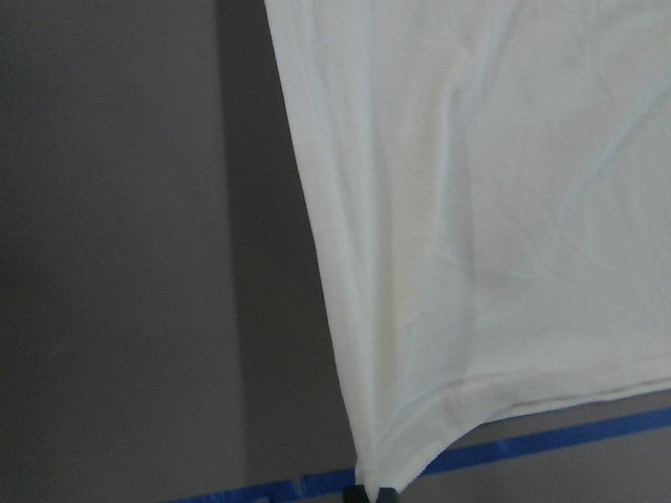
- Estimate the camera's range to the surface at [101, 289].
Options: 55.1 cm | 19.0 cm | 32.4 cm | 11.2 cm
- 19.0 cm
- Checking: how far is the surface at [332, 145] from my camera right now?
Options: 13.7 cm | 20.4 cm | 30.5 cm | 9.2 cm
- 20.4 cm
- Can you estimate how far the surface at [101, 289] is from the surface at [30, 225]?
Options: 3.6 cm | 2.4 cm
- 3.6 cm
- The surface at [491, 468] or the surface at [30, 225], farther from camera?
Options: the surface at [491, 468] | the surface at [30, 225]
- the surface at [491, 468]
- Give the depth of the surface at [254, 108] relative to the camera.
Options: 11.6 cm | 19.8 cm
- 19.8 cm
- distance from camera to the surface at [65, 189]?
Options: 6.0 cm | 18.8 cm | 33.2 cm | 10.7 cm
- 18.8 cm
- What distance is the surface at [402, 381] from the camera at?
Options: 42.1 cm | 19.2 cm | 92.3 cm
- 19.2 cm
